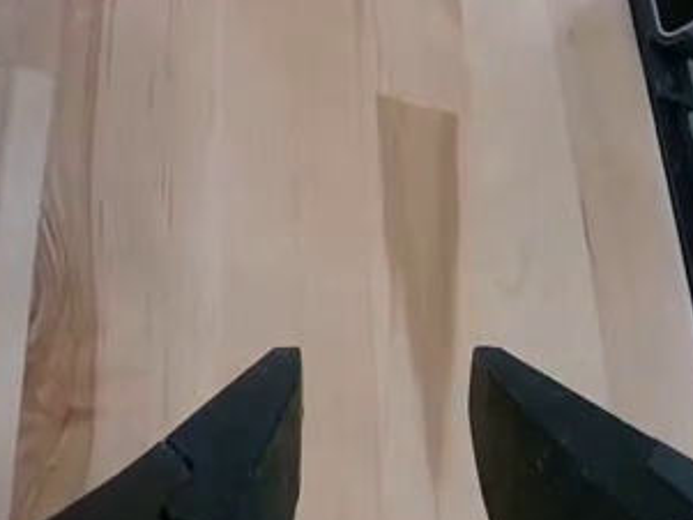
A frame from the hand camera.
At what distance from the camera does the spot at 381,511 appear?
a. 3.4 inches
b. 7.4 inches

b.

From where the camera stands, is the spot at 424,486 or the spot at 371,90 closer?
a. the spot at 424,486
b. the spot at 371,90

a.

How far from the camera would you say the spot at 420,304 is?
a. 1.5 inches
b. 4.7 inches
c. 2.6 inches
d. 8.5 inches

d.

Distance between the spot at 420,304 and the spot at 565,24 please
a. 5.8 inches
b. 2.6 inches

a.

What's the range from the camera to the spot at 565,24?
a. 6.1 inches
b. 11.6 inches

b.

